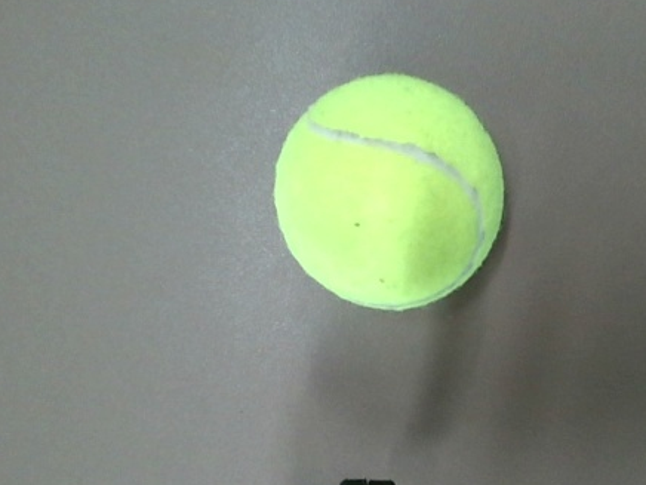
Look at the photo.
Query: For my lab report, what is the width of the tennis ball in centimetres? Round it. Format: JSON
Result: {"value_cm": 6}
